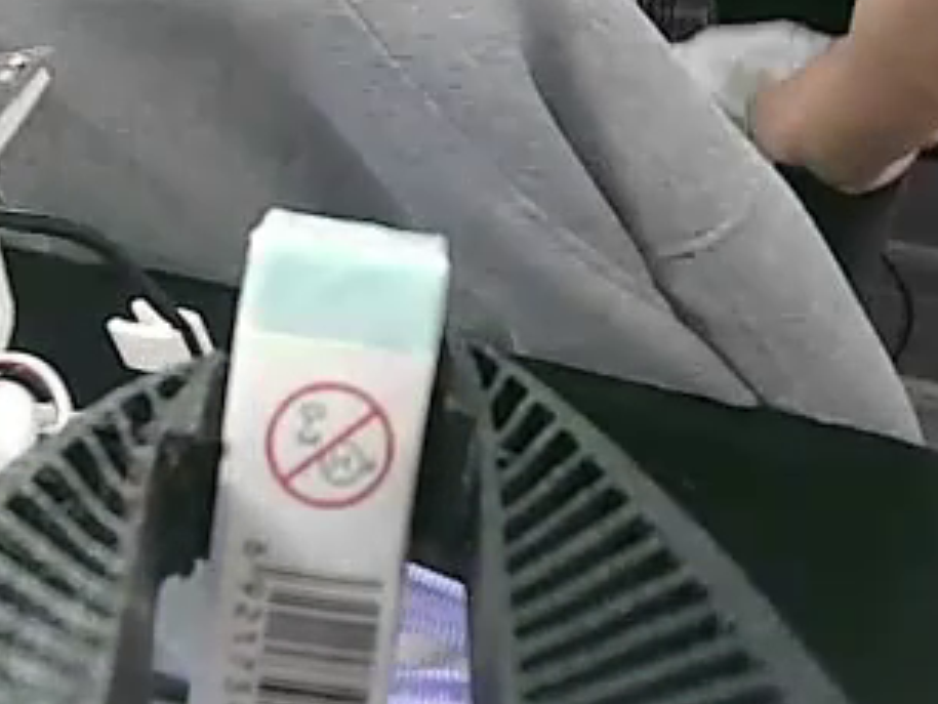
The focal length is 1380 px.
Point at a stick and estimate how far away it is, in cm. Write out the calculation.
Position in the image: (306, 610)
Edge pixels: (209, 554), (401, 583)
Size in the image = sqrt((401 - 209)^2 + (583 - 554)^2) = 194 px
Real size ≈ 1.8 cm
Distance from the camera = focal length * real size / size in the image = 1380 * 1.8 / 194 = 12.8 cm
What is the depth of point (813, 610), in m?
0.476
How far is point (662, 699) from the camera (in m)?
0.090
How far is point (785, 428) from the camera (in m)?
0.539
